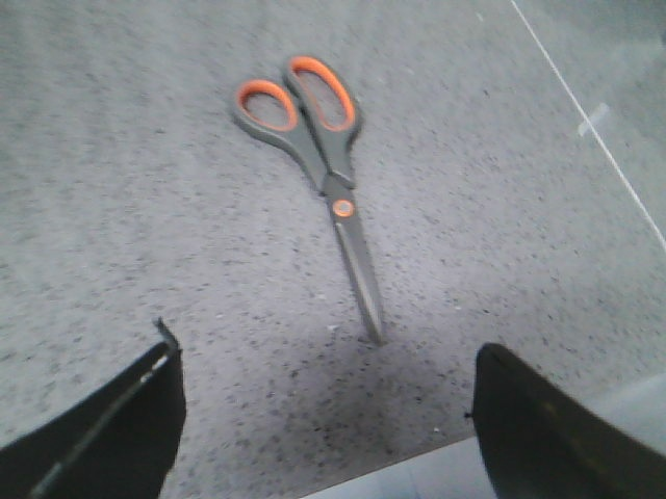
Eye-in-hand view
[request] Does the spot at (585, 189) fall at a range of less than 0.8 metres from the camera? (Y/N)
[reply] Y
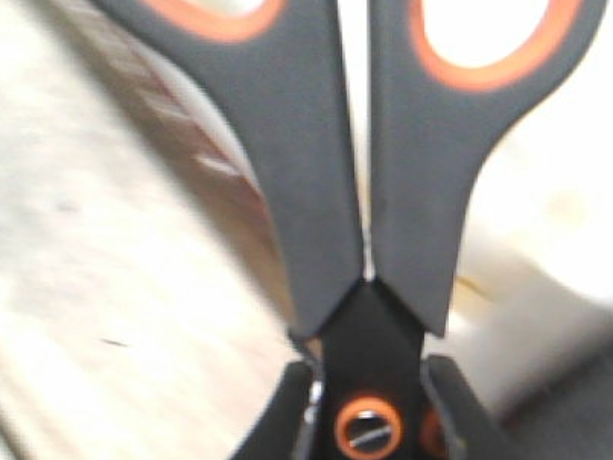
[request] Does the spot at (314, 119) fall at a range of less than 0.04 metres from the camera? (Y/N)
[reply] N
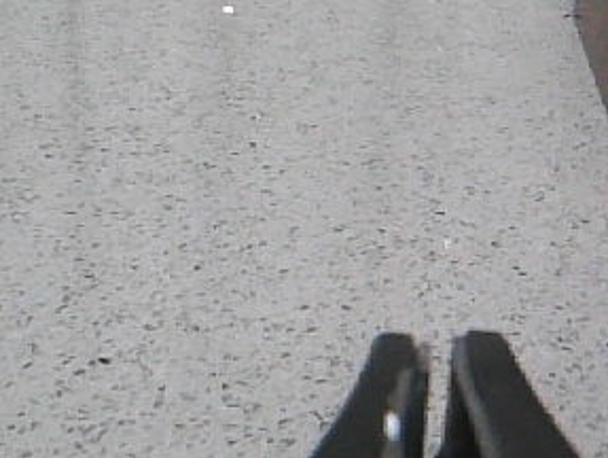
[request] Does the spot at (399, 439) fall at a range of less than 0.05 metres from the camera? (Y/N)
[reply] N
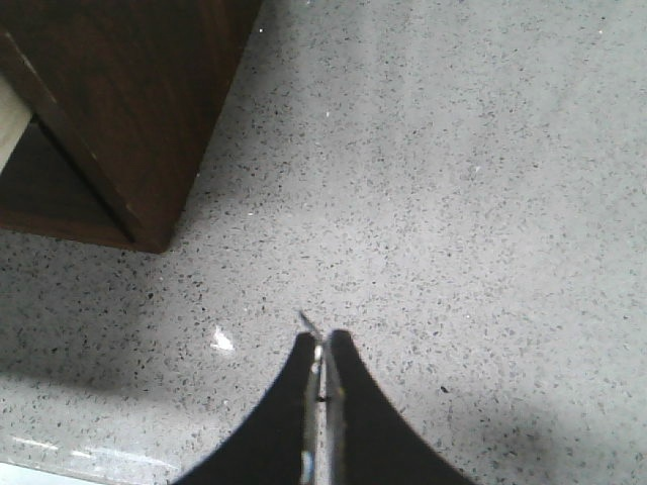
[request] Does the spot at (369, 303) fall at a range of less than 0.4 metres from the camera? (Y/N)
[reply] Y
